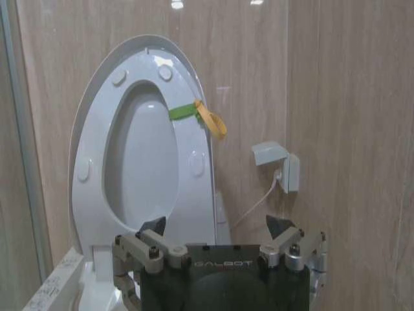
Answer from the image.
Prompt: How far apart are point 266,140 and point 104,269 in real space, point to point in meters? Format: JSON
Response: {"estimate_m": 0.666}

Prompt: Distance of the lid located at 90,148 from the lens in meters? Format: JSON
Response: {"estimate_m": 0.541}

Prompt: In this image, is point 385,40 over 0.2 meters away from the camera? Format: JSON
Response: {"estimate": true}

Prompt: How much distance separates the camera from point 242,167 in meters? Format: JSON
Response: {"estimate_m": 0.875}

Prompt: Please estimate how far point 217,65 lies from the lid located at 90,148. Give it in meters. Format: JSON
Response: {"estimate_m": 0.517}

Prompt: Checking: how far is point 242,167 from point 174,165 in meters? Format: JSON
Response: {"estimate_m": 0.377}

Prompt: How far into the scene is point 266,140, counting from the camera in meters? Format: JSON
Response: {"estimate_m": 0.858}

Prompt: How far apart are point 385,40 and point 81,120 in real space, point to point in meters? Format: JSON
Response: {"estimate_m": 0.674}

